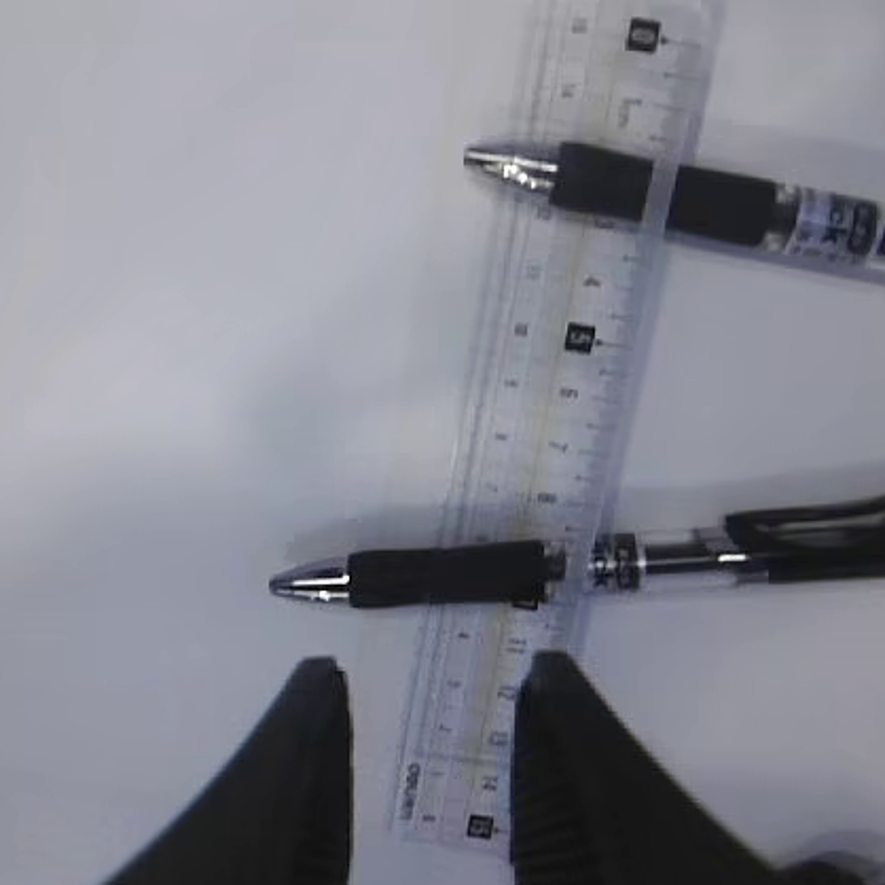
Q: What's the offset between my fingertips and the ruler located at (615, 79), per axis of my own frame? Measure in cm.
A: 3.6 centimetres to the right, 5.9 centimetres up and 9.7 centimetres forward, relative to the hand.
